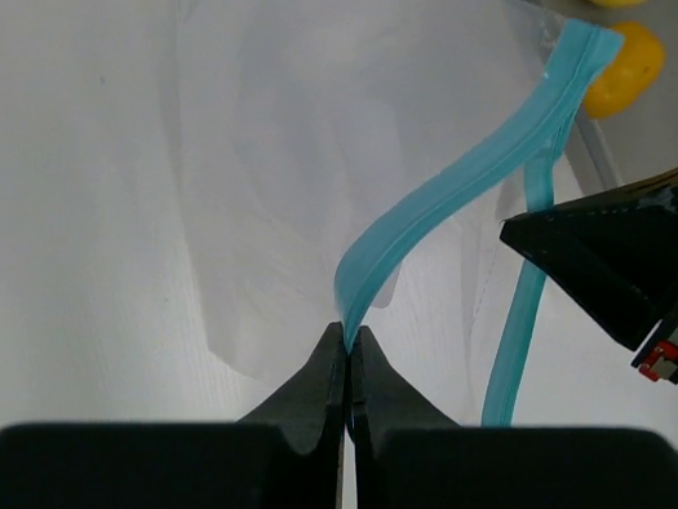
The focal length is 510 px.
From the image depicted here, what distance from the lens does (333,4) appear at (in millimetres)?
430

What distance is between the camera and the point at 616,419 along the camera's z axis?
1.601 ft

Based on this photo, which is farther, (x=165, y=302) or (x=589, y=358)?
(x=589, y=358)

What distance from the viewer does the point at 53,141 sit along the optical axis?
0.426 metres

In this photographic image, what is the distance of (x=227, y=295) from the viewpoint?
17.67 inches

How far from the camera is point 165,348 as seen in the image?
0.449 meters

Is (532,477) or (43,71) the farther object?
(43,71)

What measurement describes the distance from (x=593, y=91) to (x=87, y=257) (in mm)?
440

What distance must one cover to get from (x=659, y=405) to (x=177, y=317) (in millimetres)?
480

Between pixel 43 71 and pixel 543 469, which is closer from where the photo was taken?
pixel 543 469

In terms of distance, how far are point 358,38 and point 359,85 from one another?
0.130 ft

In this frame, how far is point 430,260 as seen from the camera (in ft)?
1.501

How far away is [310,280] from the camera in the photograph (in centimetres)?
45.2

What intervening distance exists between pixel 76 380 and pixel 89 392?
0.015 meters

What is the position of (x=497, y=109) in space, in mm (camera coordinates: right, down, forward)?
(142, -130, 447)

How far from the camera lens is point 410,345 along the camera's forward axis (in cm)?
46.5

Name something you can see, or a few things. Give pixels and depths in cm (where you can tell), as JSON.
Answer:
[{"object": "blue zipper", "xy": [460, 182]}, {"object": "bag", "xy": [306, 151], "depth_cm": 44.0}, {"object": "orange toy", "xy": [625, 69], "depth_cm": 38.6}]

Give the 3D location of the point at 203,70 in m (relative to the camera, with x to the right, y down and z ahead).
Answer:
(-0.113, -0.153, 0.428)
